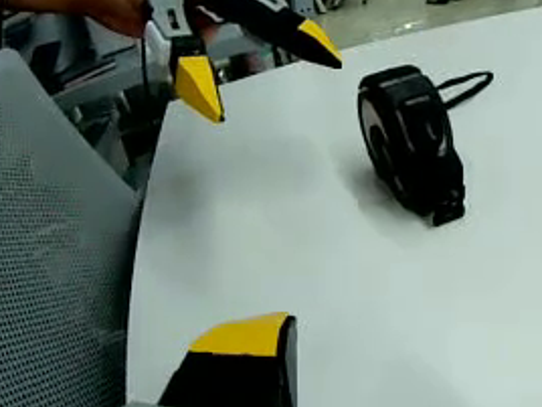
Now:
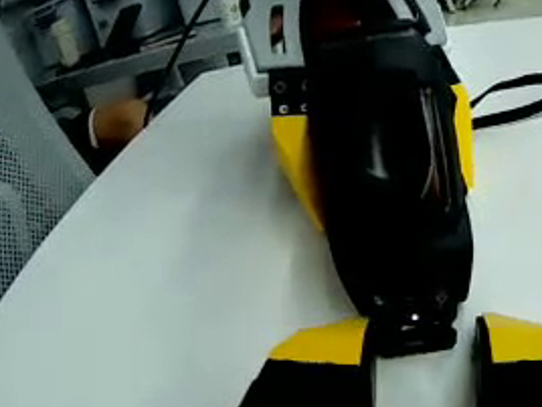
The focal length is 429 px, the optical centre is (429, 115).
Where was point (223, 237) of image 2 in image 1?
[303, 205]
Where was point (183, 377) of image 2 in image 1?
[335, 272]
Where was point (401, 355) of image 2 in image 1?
[443, 222]
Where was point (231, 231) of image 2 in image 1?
[305, 200]
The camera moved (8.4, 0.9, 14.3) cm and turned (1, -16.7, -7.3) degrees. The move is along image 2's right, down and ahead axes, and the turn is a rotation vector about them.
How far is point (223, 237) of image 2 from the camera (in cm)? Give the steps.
Same point in image 1: (303, 205)
Lens distortion: too large to triangulate
Estimated depth ≈ 17.5 cm
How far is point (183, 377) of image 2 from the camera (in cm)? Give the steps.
Same point in image 1: (335, 272)
Lens distortion: too large to triangulate
Estimated depth ≈ 10.4 cm
